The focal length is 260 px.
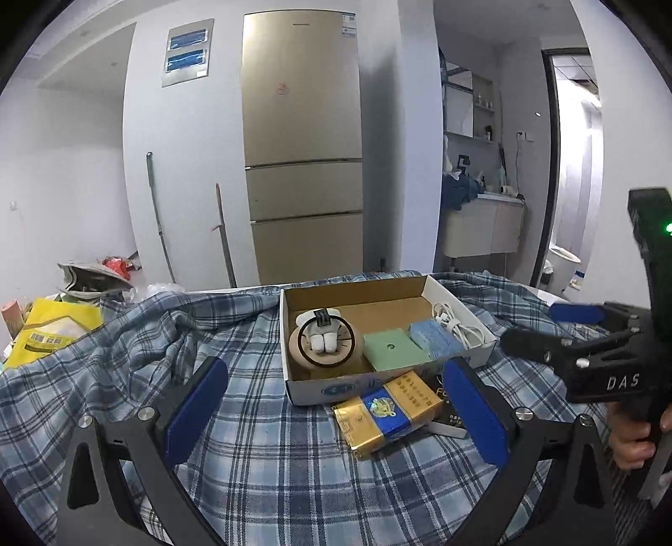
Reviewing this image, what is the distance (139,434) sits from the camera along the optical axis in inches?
1.91

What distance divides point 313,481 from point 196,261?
1.697m

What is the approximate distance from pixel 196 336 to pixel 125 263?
2.882 meters

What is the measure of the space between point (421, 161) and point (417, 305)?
1081mm

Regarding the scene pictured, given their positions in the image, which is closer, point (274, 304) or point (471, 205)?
point (274, 304)

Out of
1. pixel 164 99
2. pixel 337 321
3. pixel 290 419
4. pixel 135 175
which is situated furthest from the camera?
pixel 135 175

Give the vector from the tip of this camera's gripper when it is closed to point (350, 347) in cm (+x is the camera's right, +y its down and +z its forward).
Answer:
(1.4, 2.9, 11.8)

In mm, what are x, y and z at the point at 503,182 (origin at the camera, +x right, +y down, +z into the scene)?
(1337, -807, 1626)

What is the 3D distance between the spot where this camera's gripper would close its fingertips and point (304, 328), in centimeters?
12.4

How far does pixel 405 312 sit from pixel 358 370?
0.519 ft

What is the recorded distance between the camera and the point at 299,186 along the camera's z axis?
1060 millimetres

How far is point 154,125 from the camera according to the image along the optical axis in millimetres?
1098

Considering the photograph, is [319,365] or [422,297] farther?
[422,297]

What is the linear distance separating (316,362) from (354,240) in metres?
1.039

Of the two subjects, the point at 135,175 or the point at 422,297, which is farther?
the point at 135,175

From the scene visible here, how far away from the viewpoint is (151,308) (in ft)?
0.981

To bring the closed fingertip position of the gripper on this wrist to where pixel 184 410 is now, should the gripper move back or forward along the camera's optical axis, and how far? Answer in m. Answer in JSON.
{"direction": "back", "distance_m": 0.065}

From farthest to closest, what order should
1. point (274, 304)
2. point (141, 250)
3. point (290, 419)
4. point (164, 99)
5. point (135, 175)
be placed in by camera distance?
1. point (141, 250)
2. point (135, 175)
3. point (164, 99)
4. point (274, 304)
5. point (290, 419)

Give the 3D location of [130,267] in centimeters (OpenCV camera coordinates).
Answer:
(-247.8, -18.8, 238.9)

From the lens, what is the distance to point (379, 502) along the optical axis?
14.1 centimetres

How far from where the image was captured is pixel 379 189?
150.8cm

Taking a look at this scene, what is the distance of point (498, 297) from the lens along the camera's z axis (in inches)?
14.77

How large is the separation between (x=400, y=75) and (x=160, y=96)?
1456mm

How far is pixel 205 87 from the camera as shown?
109.1cm

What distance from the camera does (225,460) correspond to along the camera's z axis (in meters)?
0.171

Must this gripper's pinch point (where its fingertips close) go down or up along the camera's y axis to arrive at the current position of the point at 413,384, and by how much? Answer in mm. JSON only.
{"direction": "down", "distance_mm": 57}

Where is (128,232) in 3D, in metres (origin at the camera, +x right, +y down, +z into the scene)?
(-2.615, -0.647, 2.432)
